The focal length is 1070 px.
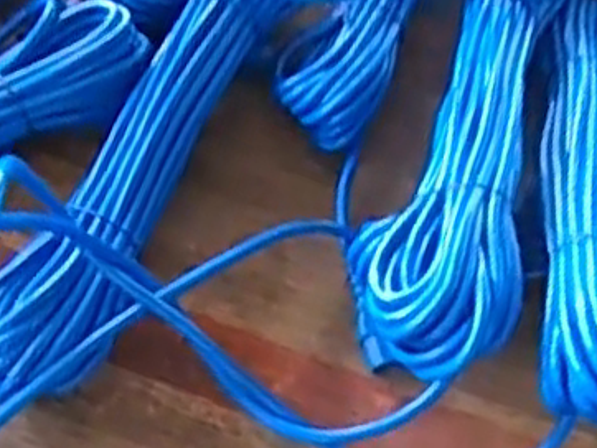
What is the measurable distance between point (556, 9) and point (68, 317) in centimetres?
37.9

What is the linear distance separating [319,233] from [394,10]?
0.16 meters

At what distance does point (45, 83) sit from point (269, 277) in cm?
17.9

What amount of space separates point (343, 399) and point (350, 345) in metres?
0.03

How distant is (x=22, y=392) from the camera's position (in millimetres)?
546

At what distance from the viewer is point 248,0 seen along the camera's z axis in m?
0.67

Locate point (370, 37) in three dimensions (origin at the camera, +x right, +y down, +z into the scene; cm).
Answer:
(4.6, -12.0, 68.3)

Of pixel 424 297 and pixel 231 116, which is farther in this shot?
pixel 231 116

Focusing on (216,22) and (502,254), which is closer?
(502,254)

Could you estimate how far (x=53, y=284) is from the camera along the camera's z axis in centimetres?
56.4

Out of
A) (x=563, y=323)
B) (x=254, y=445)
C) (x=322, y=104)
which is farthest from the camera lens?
(x=322, y=104)

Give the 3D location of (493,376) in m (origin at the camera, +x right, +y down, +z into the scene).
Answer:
(0.113, 0.088, 0.624)

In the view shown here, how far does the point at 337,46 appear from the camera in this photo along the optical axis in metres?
0.68

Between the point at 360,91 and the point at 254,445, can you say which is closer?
the point at 254,445

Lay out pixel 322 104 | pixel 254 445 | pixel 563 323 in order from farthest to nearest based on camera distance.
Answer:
pixel 322 104
pixel 254 445
pixel 563 323

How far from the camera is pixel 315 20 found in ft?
2.32

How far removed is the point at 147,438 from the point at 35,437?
6.0 centimetres

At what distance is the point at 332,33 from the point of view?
2.278 ft

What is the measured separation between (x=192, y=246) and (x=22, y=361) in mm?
135

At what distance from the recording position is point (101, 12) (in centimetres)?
65.7

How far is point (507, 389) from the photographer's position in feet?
2.04

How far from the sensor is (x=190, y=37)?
657mm

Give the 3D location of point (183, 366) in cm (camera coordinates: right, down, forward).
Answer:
(-6.5, 8.0, 60.5)
